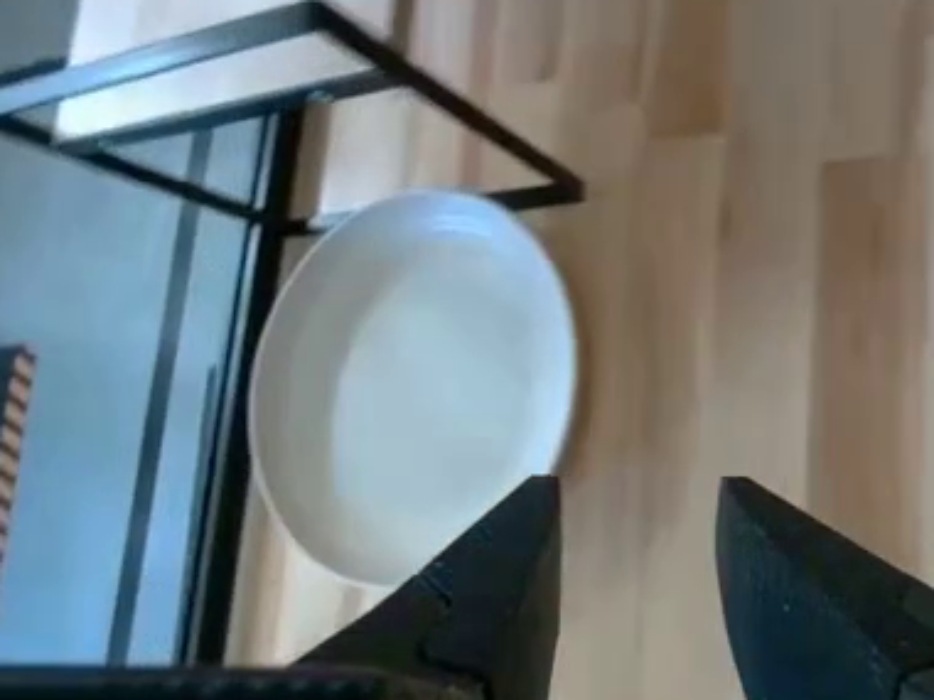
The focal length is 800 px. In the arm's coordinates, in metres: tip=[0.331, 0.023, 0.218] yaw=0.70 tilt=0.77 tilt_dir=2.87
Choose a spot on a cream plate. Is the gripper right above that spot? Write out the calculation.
Cream plate: at (419, 381)
Where the gripper would land: (890, 560)
Error right in the picture ≈ -0.225 m
Error up in the picture ≈ 0.096 m
Picture right, in the arm's axes = (cos(yaw), sin(yaw)) = (cos(0.70), sin(0.70)) = (0.765, 0.644)
Picture up, in the arm's axes = (-sin(yaw), cos(yaw)) = (-0.644, 0.765)
Move = error right × picture right + error up × picture up = -0.225 × (0.765, 0.644) + 0.096 × (-0.644, 0.765) = (-0.234, -0.071) m
Goal = tip + move = (0.331, 0.023) + (-0.234, -0.071) = (0.097, -0.048) m
Length of the move = √((-0.234)² + (-0.071)²) = 0.245 m
Lined up (within 0.02 m)? 0.245 ≥ 0.02, so no
